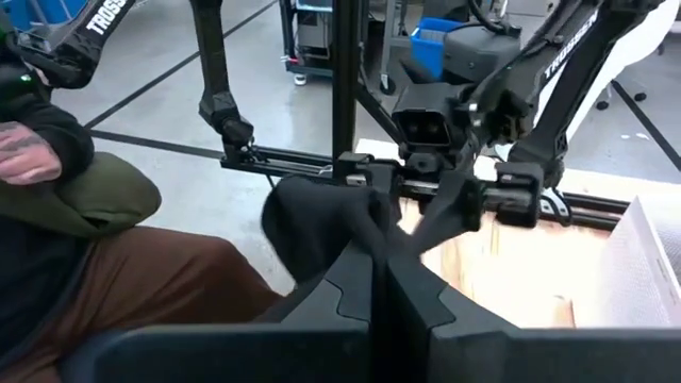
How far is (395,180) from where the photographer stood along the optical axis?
0.978ft

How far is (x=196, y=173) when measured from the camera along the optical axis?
6.452 feet

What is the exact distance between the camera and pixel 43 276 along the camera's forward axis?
0.625 m

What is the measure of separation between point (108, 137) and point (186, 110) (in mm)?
549

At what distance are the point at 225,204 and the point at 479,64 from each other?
1.663 meters

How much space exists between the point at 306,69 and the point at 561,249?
7.938 ft

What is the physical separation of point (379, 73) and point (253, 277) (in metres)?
2.175

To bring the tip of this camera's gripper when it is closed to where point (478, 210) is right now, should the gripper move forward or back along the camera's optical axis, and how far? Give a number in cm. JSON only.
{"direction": "forward", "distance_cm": 16.3}

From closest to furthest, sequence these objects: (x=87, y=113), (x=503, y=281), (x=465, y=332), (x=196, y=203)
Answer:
(x=465, y=332), (x=503, y=281), (x=196, y=203), (x=87, y=113)

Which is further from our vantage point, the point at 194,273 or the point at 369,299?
the point at 194,273

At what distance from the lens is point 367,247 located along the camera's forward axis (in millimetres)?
96

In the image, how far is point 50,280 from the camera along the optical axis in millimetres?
637

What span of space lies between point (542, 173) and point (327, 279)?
0.258 metres

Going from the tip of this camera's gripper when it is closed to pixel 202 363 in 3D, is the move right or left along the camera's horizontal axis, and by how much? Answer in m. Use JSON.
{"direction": "left", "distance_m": 0.025}

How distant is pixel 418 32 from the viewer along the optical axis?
6.840 feet

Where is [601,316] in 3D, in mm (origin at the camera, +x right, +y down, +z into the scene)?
(341, 161, 445)

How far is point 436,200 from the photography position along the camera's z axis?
10.05 inches

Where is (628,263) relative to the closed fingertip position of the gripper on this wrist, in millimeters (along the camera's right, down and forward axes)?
(326, 63, 289)

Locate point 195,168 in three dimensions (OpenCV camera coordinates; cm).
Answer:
(-84.9, -14.6, 200.1)

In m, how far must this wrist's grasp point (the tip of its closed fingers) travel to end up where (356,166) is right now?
0.239

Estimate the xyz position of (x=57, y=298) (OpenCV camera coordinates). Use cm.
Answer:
(-54.1, 20.0, 65.1)

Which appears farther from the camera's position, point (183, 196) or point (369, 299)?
point (183, 196)

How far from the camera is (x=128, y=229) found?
0.797 metres

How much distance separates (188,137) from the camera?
2.269 m

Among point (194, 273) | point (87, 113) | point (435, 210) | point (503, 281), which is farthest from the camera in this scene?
point (87, 113)

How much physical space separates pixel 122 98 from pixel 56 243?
98.47 inches

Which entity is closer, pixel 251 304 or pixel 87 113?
pixel 251 304
